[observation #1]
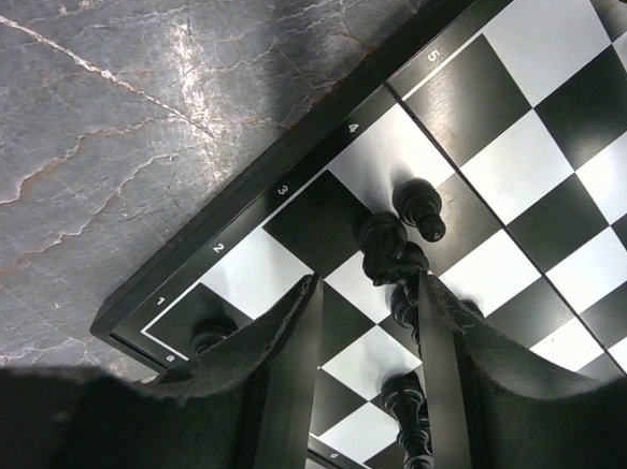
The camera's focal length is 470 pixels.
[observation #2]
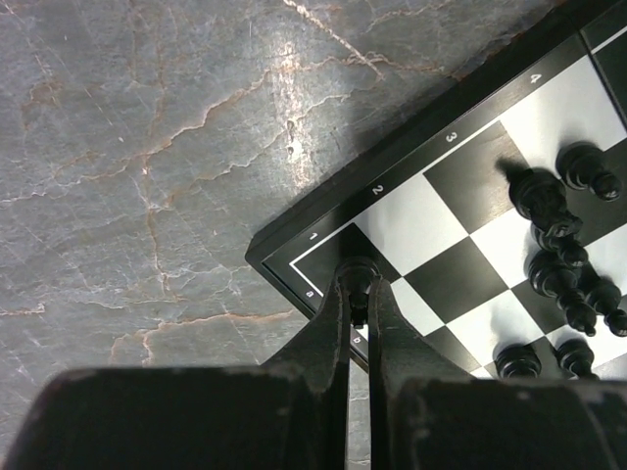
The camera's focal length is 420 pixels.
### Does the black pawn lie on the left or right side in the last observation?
right

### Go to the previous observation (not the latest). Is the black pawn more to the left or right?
right

